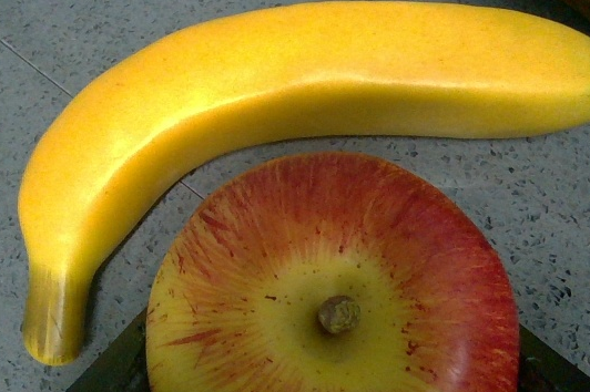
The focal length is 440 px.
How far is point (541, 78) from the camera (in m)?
0.12
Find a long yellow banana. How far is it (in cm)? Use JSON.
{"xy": [248, 79], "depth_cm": 12.1}
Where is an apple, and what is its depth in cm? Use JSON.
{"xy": [332, 319], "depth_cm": 6.5}
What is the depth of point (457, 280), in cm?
6.7
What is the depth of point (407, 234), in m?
0.07
